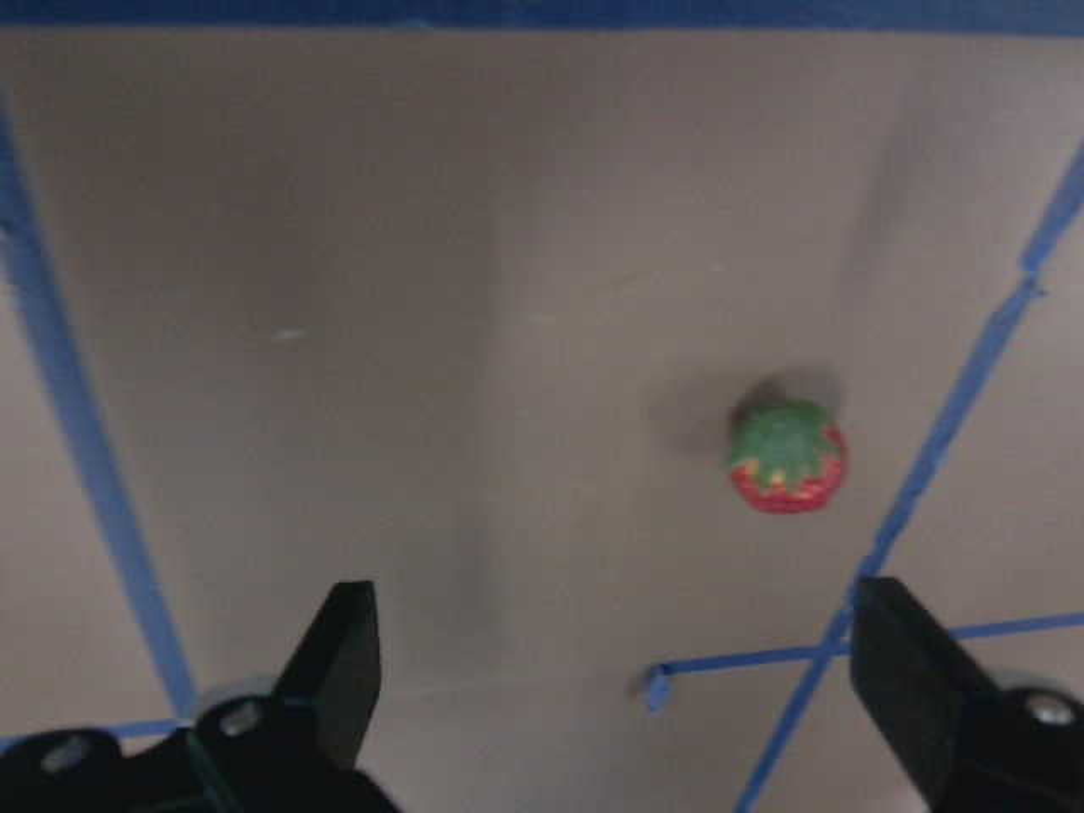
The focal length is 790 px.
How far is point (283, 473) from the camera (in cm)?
21.7
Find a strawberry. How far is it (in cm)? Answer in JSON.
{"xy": [788, 453], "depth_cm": 22.9}
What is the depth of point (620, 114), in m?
0.17
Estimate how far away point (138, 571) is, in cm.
23.2
